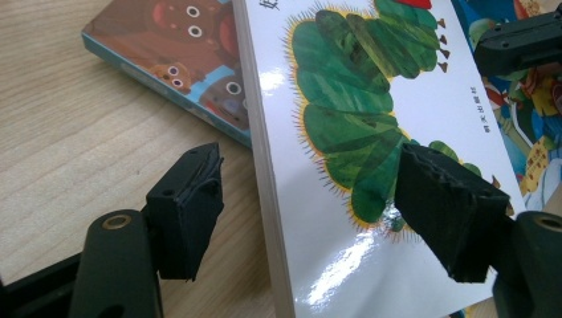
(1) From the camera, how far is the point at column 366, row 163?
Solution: ~9.4 centimetres
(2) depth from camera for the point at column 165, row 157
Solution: ~12.5 centimetres
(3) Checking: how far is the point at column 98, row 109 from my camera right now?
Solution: ~12.0 centimetres
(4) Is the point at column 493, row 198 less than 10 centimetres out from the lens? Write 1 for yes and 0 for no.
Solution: 1
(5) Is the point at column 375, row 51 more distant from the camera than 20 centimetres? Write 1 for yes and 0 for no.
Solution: 0
